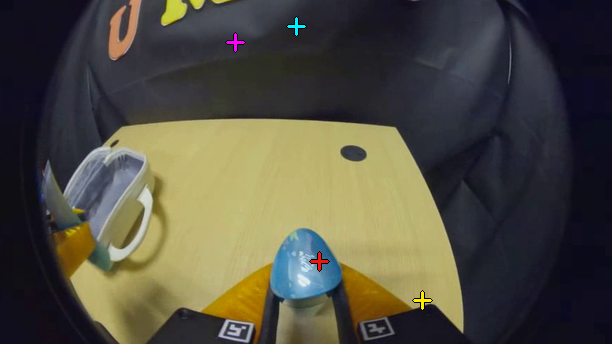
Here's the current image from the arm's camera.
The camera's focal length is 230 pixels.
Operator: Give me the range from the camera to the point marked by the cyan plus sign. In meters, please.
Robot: Approximately 0.376 m
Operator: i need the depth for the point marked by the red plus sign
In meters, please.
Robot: Approximately 0.114 m
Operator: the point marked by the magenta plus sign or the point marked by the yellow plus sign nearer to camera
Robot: The point marked by the yellow plus sign
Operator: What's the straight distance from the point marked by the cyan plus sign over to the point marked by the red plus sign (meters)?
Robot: Approximately 0.493 m
